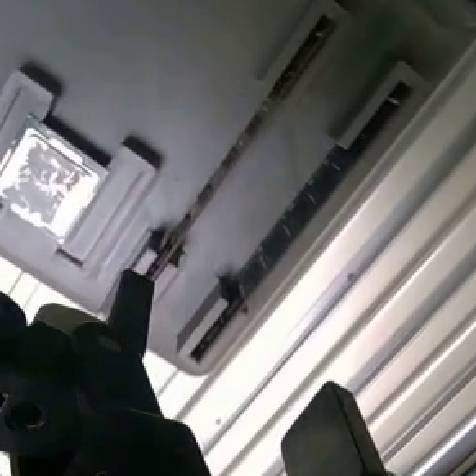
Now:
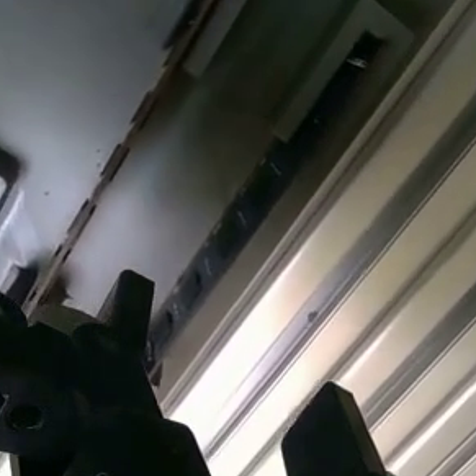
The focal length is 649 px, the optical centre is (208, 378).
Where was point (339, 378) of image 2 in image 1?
[367, 325]
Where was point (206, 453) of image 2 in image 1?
[269, 376]
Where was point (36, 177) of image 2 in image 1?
[170, 168]
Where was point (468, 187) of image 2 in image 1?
[465, 185]
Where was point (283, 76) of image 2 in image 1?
[343, 106]
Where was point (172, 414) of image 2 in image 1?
[246, 345]
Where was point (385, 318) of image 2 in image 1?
[404, 277]
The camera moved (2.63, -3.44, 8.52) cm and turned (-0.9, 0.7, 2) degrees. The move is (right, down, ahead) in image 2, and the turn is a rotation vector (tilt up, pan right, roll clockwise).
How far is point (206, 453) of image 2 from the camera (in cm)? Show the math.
Same point in image 1: (269, 376)
Lens distortion: small
Corrected for the turn = (269, 376) rotated by (0.9, -0.7, -2) degrees = (261, 364)
Disparity in y = 364 − 453 = -89 px
Pixels from centre = 364 − 378 = -14 px
Depth = (focal length × move down − pixels from centre × move ahead) ÷ disparity = (649 × (-3.44) − (-14) × 8.52) ÷ (-89) = (-2232.56 − (-119.28)) ÷ (-89) = -2113.28 ÷ (-89) = 23.7 cm
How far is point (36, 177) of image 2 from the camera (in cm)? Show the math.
Same point in image 1: (170, 168)
Lens distortion: small
Corrected for the turn = (170, 168) rotated by (0.9, -0.7, -2) degrees = (154, 158)
Disparity in x = 154 − 36 = 118 px
Pixels from centre = 154 − 208 = -54 px
Depth = (focal length × move right − pixels from centre × move ahead) ÷ disparity = (649 × 2.63 − (-54) × 8.52) ÷ 118 = (1706.87 − (-460.08)) ÷ 118 = 2166.95 ÷ 118 = 18.4 cm
